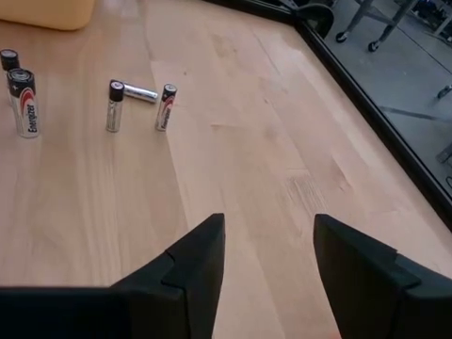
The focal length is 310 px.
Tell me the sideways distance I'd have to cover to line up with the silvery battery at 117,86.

left by 3.8 inches

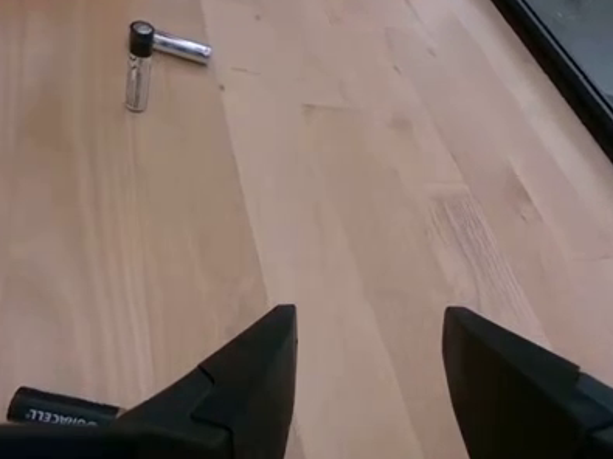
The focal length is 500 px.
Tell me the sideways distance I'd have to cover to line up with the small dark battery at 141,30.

left by 3.4 inches

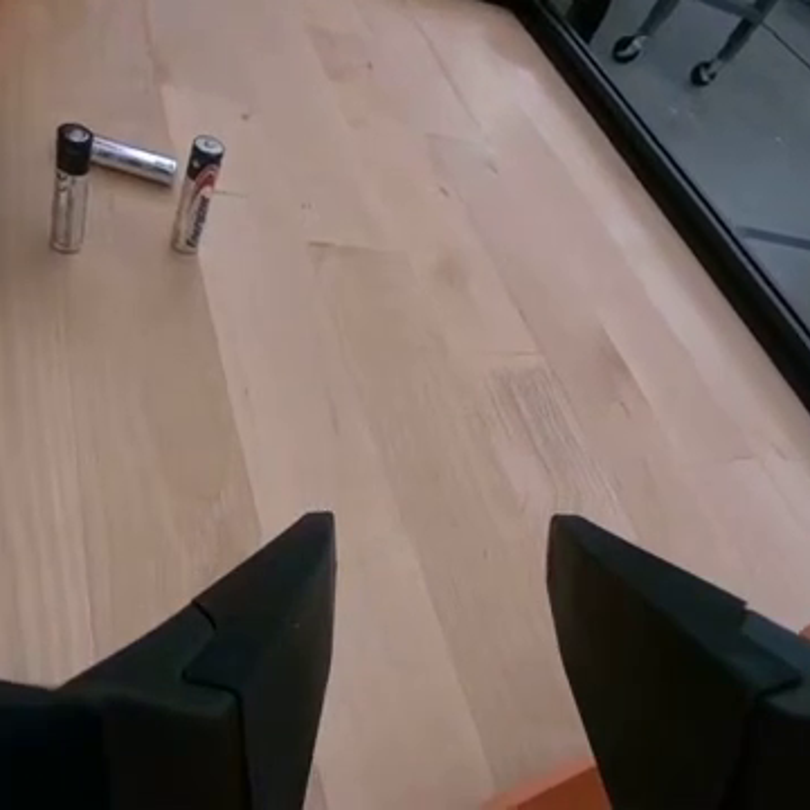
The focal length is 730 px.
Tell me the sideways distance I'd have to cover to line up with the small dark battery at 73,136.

left by 3.8 inches

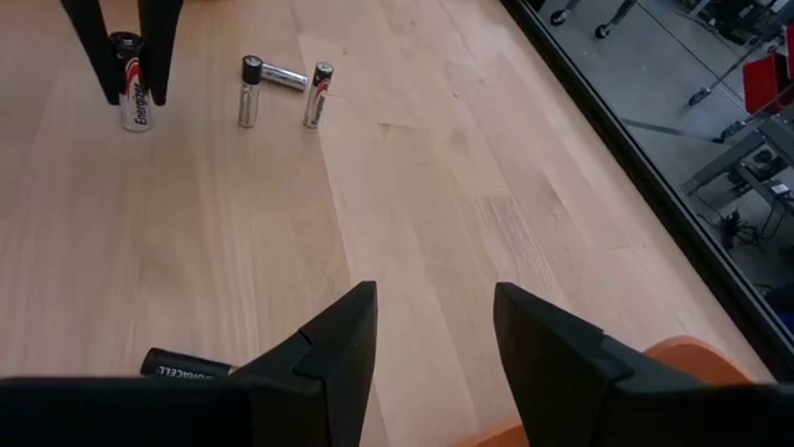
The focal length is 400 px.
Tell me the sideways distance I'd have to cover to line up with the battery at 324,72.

left by 2.1 inches

